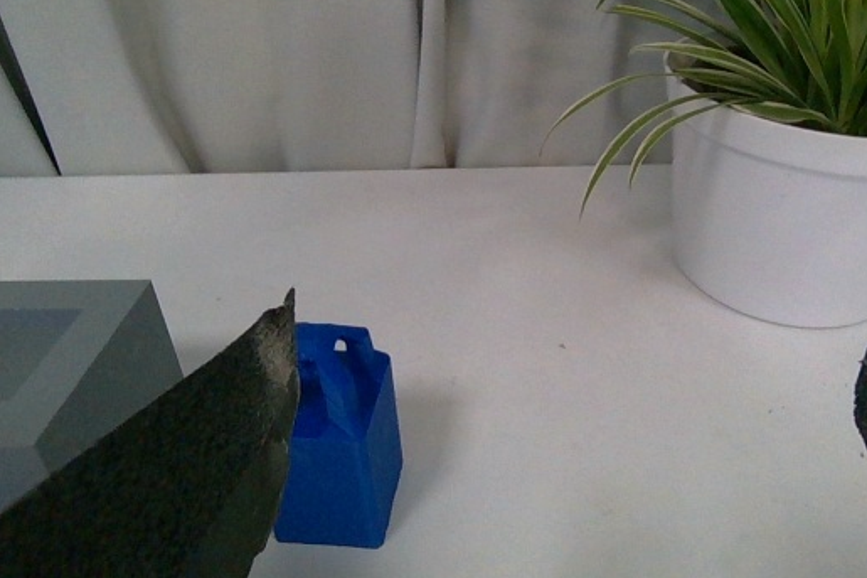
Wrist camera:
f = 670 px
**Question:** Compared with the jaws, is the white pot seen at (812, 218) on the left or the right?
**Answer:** Right

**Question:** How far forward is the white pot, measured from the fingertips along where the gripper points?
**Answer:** About 22.7 centimeters

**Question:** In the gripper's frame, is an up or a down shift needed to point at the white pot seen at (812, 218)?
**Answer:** Down

